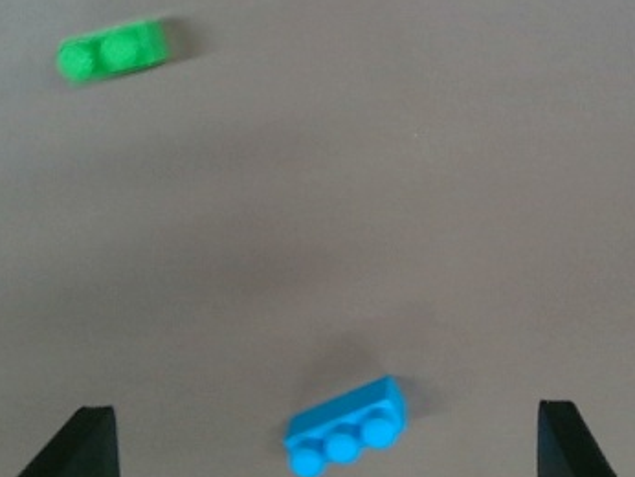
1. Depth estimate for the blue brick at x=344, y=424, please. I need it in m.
0.567 metres
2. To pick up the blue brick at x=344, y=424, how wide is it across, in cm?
5.3 centimetres
